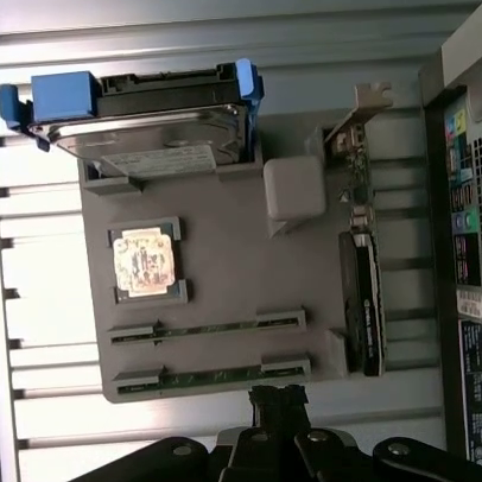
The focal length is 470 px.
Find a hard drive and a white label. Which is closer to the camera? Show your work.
Hard drive: pixel (165, 125), depth ≈ 21.9 cm
White label: pixel (191, 158), depth ≈ 29.2 cm
Depths: 21.9 < 29.2
Answer: hard drive
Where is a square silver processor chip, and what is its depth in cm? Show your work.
Position in the image: (144, 257)
Opposite edges: (141, 229), (147, 294)
Size in the image = √((147 - 141)² + (294 - 229)²) = 65 px
Physical size ≈ 4.8 cm
Distance = focal length · physical size / size in the image = 470 · 4.8 / 65 = 34.7 cm
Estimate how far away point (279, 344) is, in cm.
36.0
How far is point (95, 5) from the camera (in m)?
0.366
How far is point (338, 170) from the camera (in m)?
0.351
